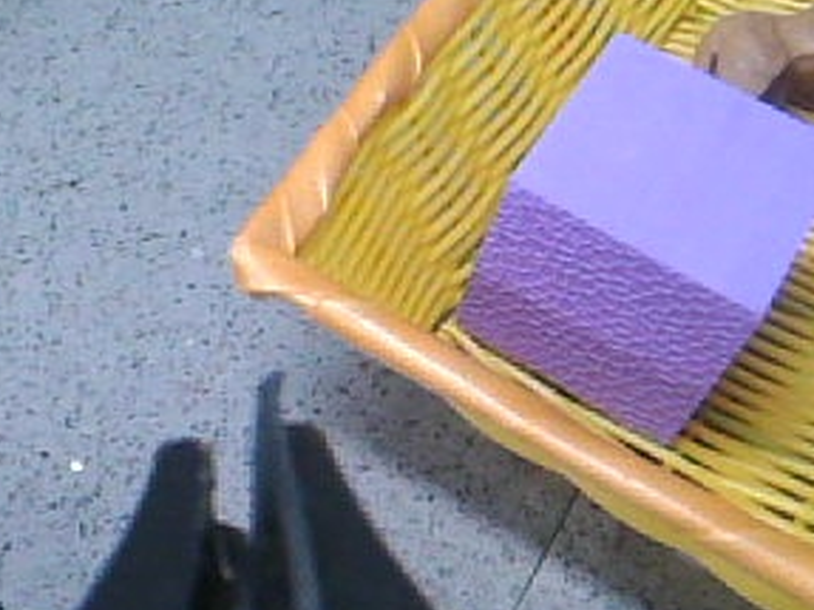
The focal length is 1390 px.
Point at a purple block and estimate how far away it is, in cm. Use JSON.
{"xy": [659, 214], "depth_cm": 30.6}
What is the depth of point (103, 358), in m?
0.372
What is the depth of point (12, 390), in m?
0.367
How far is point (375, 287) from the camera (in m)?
0.333
